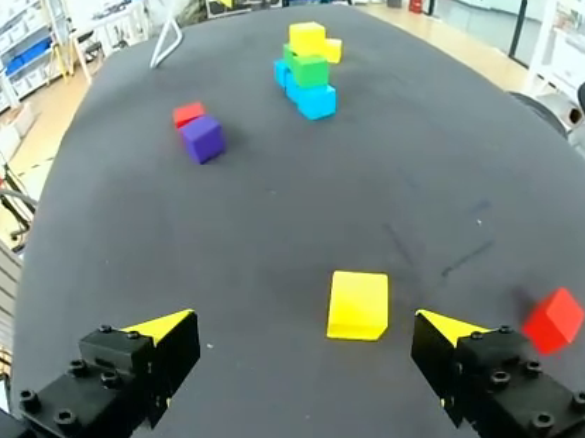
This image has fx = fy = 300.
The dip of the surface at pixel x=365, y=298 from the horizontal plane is 1 deg.
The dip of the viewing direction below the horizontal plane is 52 deg.
